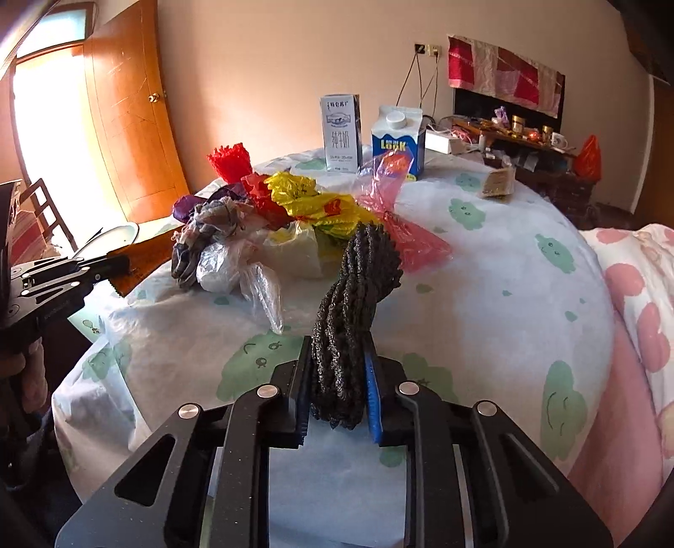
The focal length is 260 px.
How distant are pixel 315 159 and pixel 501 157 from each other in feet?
4.229

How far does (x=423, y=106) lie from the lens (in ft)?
4.465

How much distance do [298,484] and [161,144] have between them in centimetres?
207.4

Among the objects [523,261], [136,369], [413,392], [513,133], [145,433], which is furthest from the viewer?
[513,133]

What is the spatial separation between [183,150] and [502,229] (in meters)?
2.072

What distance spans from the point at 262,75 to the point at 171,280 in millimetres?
1691

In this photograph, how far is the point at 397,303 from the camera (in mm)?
185

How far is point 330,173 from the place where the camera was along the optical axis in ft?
1.324

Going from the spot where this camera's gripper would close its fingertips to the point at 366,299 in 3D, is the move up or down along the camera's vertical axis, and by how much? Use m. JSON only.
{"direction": "up", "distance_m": 0.025}

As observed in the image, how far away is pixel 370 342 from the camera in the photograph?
10.7 centimetres

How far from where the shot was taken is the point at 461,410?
0.067m

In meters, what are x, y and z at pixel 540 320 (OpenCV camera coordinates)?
(0.156, 0.033, 0.148)

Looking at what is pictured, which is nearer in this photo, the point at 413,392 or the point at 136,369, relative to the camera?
the point at 413,392

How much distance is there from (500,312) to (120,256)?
0.320 metres

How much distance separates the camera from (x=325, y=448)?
0.347 ft

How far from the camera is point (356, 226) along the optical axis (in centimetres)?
18.6

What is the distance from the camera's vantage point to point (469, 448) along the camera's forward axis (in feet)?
0.180

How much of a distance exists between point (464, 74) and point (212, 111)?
164.9 cm

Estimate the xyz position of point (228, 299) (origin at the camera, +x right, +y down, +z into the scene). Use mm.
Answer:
(-84, 19, 197)

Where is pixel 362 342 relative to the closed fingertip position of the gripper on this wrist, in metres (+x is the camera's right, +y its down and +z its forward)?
(0.011, -0.009, -0.022)

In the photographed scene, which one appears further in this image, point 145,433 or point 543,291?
point 543,291

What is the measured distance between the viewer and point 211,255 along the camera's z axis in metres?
0.184

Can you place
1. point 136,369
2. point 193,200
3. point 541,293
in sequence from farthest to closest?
1. point 193,200
2. point 541,293
3. point 136,369

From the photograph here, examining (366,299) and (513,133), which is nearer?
(366,299)

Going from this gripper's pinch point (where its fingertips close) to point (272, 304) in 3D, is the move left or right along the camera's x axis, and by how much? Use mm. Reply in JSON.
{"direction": "left", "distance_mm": 40}

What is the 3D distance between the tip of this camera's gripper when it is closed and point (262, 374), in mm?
48

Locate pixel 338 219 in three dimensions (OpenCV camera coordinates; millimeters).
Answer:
(4, -41, 184)
